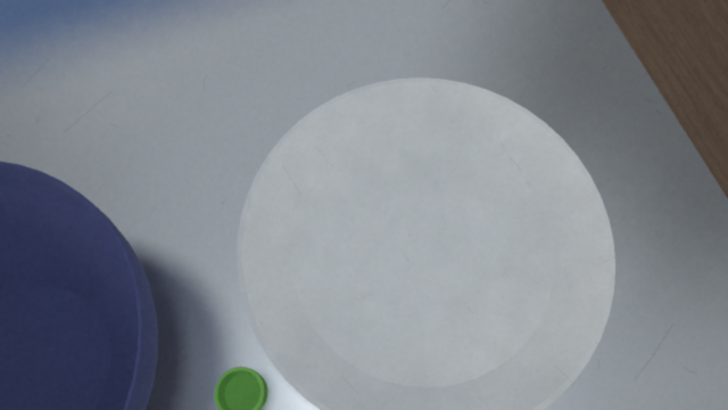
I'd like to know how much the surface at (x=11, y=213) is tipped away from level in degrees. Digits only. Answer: 58
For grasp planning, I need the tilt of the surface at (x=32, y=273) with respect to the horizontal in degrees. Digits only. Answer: 36
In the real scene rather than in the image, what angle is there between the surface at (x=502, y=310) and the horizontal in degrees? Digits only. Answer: 0
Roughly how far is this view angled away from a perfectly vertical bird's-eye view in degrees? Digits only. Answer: 19
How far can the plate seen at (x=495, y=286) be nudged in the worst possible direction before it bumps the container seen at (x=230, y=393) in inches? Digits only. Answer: 0.6
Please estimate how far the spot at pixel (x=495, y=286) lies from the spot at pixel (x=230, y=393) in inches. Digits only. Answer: 8.1
